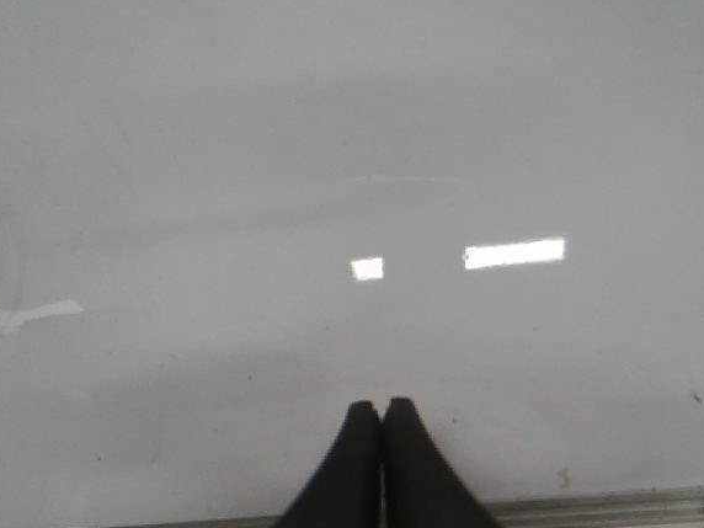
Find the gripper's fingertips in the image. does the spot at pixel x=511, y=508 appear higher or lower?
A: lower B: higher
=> A
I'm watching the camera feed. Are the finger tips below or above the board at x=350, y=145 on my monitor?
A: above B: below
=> B
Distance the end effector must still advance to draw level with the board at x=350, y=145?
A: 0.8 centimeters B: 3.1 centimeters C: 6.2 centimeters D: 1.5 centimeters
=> C
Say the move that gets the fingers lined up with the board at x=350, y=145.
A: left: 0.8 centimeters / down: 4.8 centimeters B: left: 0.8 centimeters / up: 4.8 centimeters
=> B
